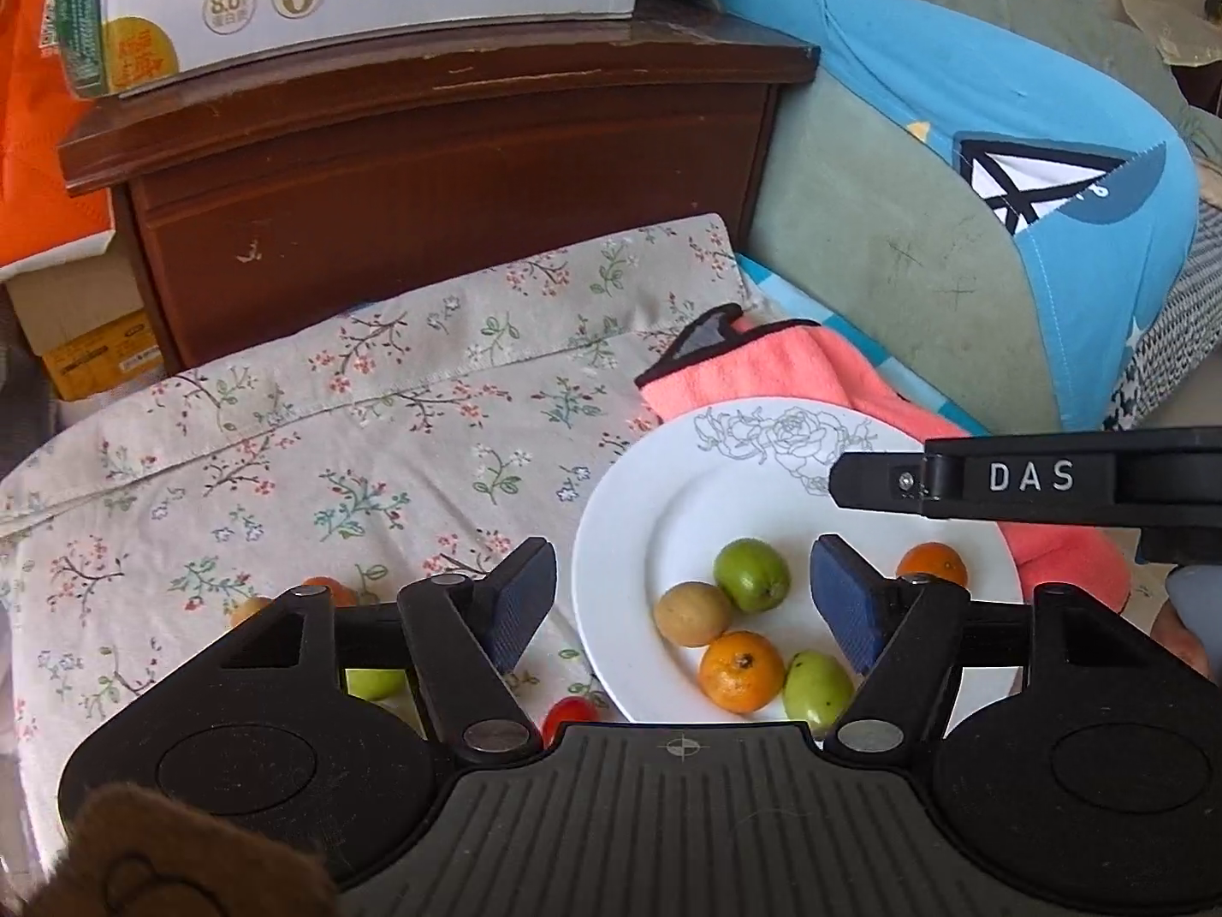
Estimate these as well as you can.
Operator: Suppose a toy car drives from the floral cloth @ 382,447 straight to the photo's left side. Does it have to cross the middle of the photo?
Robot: No.
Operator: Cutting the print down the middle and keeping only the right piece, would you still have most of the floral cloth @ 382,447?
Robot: No.
